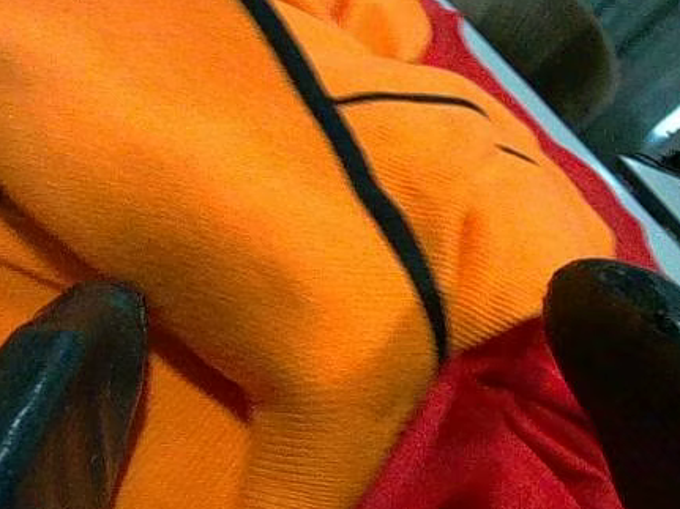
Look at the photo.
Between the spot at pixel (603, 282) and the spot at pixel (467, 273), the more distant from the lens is the spot at pixel (467, 273).
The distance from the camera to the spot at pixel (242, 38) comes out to 121 millimetres.
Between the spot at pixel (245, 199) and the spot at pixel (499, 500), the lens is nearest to the spot at pixel (245, 199).
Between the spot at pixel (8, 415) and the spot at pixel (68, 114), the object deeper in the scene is the spot at pixel (68, 114).
